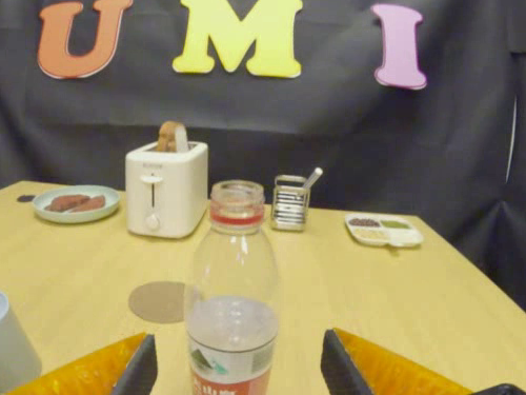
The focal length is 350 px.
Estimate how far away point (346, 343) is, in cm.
12.8
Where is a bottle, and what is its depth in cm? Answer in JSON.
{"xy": [234, 273], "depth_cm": 18.2}
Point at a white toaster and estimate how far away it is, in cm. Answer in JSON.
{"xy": [164, 175], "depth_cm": 57.0}
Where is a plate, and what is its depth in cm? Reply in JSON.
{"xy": [375, 228], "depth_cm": 69.4}
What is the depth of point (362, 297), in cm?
45.6
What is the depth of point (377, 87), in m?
0.844
